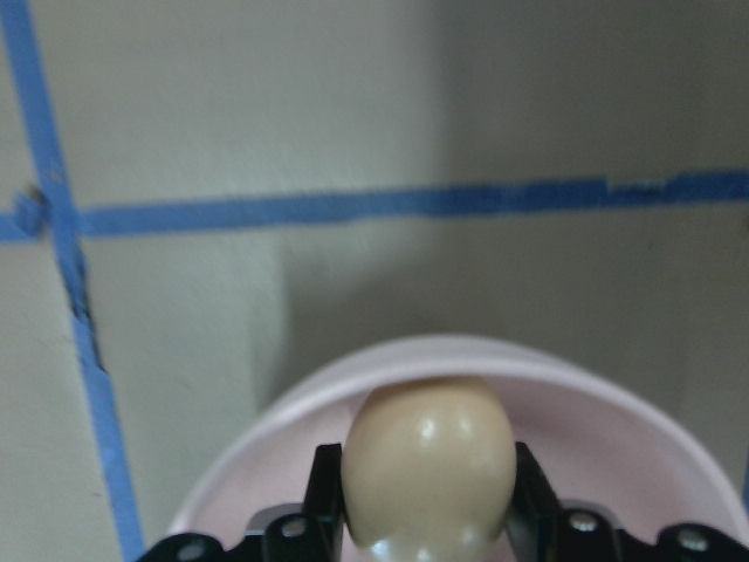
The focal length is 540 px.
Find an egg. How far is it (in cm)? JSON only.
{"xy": [427, 465], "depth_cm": 12.9}
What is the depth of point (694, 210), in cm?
17.7
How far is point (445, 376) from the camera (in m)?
0.14
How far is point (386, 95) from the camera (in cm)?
16.6
